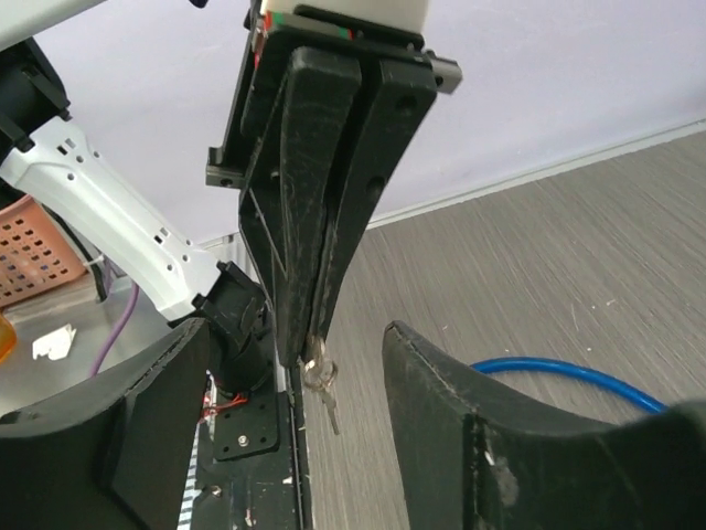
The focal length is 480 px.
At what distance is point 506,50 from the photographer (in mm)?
682

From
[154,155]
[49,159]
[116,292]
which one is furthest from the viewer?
[116,292]

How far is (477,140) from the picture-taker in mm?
762

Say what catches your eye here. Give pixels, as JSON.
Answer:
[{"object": "key", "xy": [322, 387]}]

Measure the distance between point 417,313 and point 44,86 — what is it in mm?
429

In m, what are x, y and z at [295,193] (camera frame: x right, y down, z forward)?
(-0.022, -0.026, 0.175)

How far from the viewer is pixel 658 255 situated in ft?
1.803

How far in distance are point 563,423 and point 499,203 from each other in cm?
64.6

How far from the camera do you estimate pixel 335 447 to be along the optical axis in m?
0.458

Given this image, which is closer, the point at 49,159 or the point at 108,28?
the point at 49,159

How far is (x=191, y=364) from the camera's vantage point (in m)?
0.122

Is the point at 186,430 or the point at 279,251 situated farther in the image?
the point at 279,251

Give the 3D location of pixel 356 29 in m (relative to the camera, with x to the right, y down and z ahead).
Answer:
(0.001, -0.080, 0.163)

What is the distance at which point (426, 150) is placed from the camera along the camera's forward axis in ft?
2.485

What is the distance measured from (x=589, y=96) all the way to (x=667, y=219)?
255 millimetres

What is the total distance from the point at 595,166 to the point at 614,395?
37.2 centimetres

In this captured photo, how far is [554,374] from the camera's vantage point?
46.6 centimetres

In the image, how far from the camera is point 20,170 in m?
0.346
